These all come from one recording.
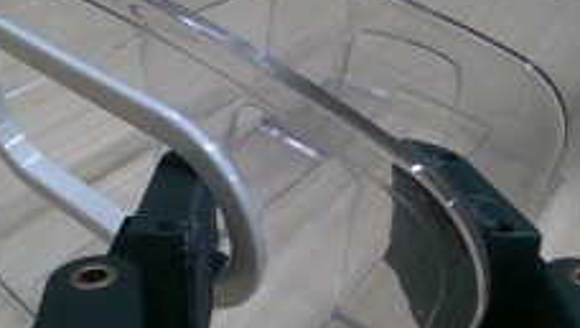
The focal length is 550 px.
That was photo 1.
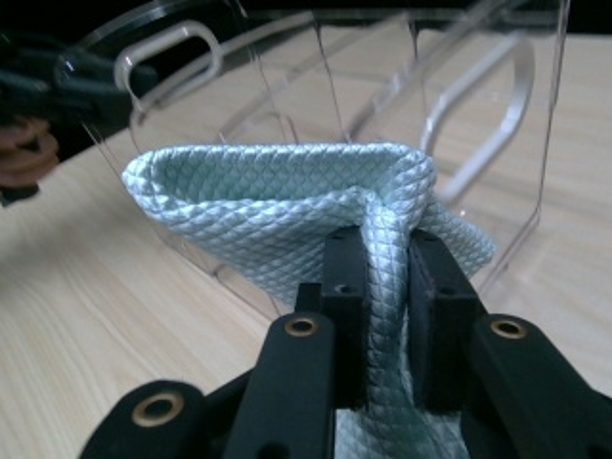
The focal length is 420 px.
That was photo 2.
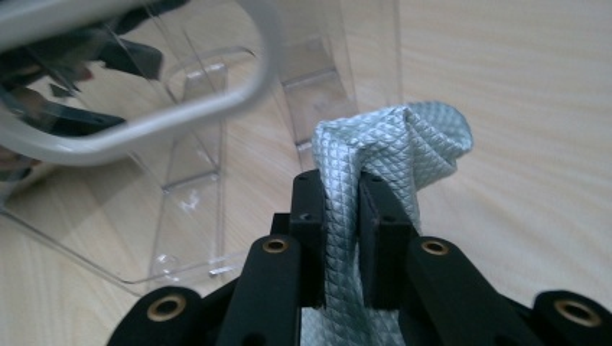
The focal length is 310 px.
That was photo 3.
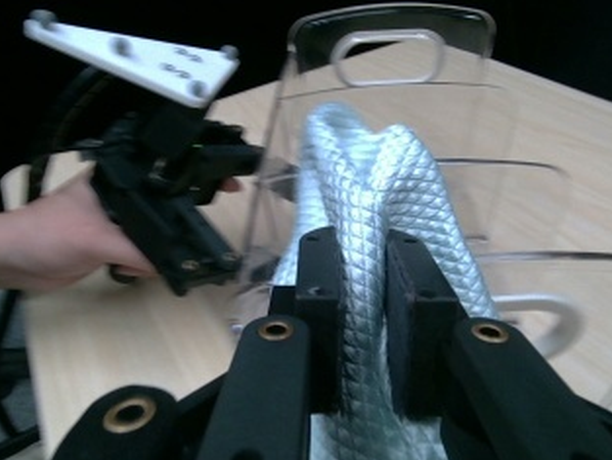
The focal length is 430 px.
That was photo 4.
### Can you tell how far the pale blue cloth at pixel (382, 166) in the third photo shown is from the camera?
99mm, roughly.

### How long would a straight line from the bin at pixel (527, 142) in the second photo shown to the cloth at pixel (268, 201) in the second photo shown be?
Roughly 285mm.

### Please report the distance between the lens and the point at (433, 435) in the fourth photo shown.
It's roughly 79mm from the lens.

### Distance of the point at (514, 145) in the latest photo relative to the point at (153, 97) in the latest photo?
Around 358mm.

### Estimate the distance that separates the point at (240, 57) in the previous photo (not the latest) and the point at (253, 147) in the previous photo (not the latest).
I'd say 153mm.

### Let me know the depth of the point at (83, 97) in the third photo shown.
Estimated at 361mm.

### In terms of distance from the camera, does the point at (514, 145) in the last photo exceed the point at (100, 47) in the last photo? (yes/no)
Yes.

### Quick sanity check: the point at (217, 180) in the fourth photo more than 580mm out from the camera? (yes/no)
No.

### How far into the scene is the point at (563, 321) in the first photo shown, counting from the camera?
Approximately 64mm.

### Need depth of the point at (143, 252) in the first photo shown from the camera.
Maybe 72mm.

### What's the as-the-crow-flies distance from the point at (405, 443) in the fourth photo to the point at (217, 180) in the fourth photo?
It comes to 212mm.

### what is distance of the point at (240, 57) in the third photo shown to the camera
About 336mm.

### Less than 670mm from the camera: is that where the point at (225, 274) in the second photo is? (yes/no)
Yes.

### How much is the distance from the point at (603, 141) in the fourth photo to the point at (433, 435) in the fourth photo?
Close to 451mm.

